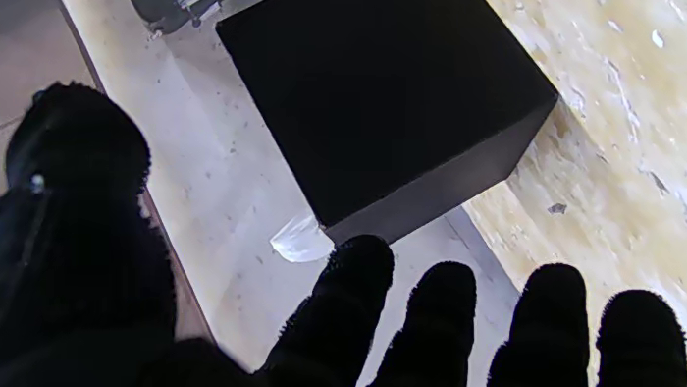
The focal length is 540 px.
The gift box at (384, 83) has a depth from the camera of 29.6 cm.
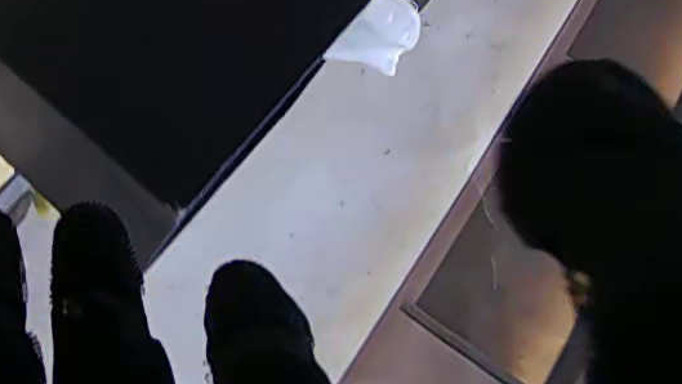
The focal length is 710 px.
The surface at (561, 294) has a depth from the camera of 68.0 cm.
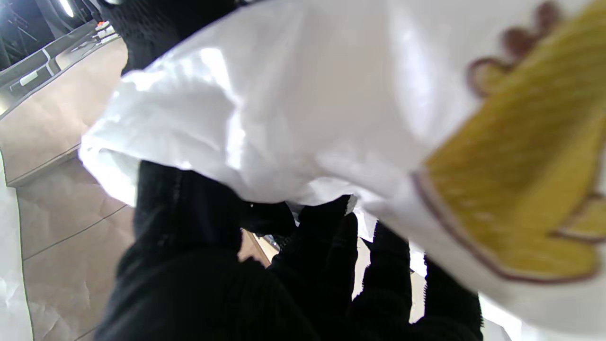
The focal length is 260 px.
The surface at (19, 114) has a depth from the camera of 72.8 cm.
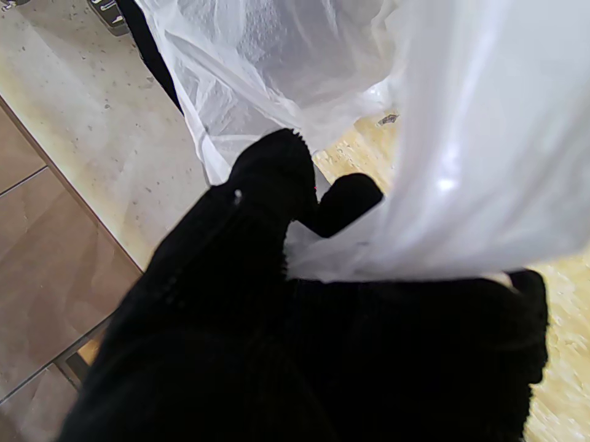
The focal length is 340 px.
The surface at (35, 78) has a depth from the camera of 50.7 cm.
